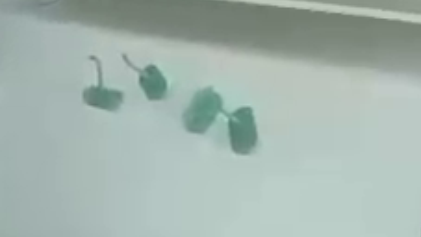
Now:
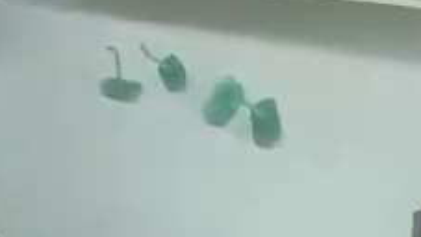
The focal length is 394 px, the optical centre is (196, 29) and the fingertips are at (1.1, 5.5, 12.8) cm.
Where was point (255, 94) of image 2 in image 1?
[233, 103]
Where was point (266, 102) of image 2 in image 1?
[243, 110]
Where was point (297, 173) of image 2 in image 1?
[276, 182]
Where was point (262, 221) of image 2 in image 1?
[241, 227]
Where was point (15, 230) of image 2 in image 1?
out of view
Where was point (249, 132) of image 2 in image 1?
[227, 139]
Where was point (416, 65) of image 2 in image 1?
[392, 76]
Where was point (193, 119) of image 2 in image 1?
[173, 127]
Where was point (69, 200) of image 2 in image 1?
[54, 207]
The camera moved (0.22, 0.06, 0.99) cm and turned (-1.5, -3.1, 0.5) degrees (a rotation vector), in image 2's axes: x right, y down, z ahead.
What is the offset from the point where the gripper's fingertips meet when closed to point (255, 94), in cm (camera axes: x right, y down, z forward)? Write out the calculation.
Same point in image 1: (233, 103)
Lens distortion: small
Corrected for the turn = (233, 103) rotated by (1.5, 3.1, -0.5) degrees = (255, 92)
Disparity in y = 92 − 94 = -2 px, too small to triangulate
Depth by eye ≈ 34.3 cm
Right of the camera ≈ 5.3 cm
Down from the camera ≈ 5.8 cm
From the fingertips = (right, down, depth) − fingertips = (5.3, 5.8, 34.3) − (1.1, 5.5, 12.8) = (4.2, 0.3, 21.5) cm
Would the fingertips close on that exact spot? no
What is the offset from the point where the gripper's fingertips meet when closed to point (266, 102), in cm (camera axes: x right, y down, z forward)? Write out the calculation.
Same point in image 1: (243, 110)
Lens distortion: small
Corrected for the turn = (243, 110) rotated by (1.5, 3.1, -0.5) degrees = (265, 99)
Disparity in y = 99 − 102 = -3 px, too small to triangulate
Depth by eye ≈ 32.5 cm
Right of the camera ≈ 5.9 cm
Down from the camera ≈ 6.2 cm
From the fingertips = (right, down, depth) − fingertips = (5.9, 6.2, 32.5) − (1.1, 5.5, 12.8) = (4.8, 0.7, 19.7) cm
Would the fingertips close on that exact spot? no
